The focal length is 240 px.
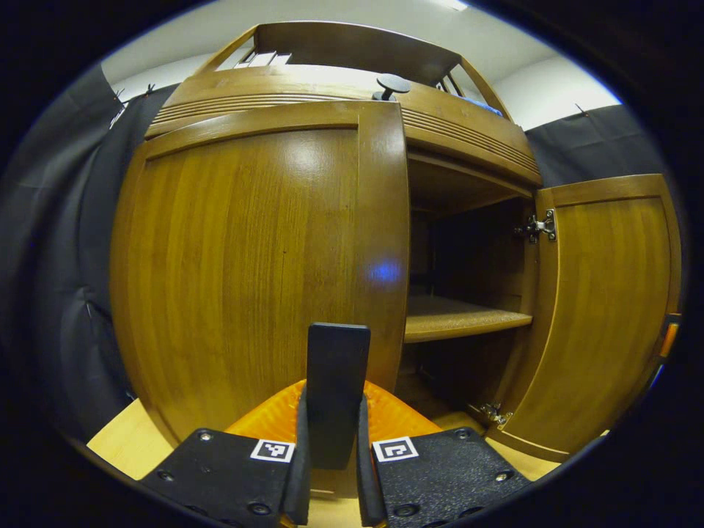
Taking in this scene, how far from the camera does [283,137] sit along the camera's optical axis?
0.161 meters

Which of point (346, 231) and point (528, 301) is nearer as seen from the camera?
point (346, 231)

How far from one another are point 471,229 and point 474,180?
0.672 ft

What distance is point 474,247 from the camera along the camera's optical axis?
0.439 metres

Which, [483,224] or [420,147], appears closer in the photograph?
[420,147]

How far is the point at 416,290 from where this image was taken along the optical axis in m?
0.591

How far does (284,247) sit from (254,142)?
0.351ft

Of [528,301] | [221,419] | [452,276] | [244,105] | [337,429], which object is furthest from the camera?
[452,276]

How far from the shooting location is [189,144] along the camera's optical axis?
5.92 inches

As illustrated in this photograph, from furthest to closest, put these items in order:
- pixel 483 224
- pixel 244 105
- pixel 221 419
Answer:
pixel 483 224 → pixel 244 105 → pixel 221 419

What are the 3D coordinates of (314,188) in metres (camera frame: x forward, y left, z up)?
(0.165, 0.027, 0.064)

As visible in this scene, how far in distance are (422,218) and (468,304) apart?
11.26 inches

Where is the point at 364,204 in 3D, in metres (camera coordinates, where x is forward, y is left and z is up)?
(0.163, -0.010, 0.048)

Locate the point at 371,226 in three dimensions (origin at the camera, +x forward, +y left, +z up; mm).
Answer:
(163, -14, 30)

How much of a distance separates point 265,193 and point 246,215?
25 mm

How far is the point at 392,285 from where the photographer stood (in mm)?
162

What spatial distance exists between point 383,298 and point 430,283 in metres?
0.471

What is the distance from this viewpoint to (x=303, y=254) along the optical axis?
6.51 inches

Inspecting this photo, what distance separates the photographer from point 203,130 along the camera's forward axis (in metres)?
0.148

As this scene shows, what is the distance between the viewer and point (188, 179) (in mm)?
157

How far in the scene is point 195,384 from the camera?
15.6 centimetres

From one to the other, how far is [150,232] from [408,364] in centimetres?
70.5

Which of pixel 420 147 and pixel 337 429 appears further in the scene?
pixel 420 147
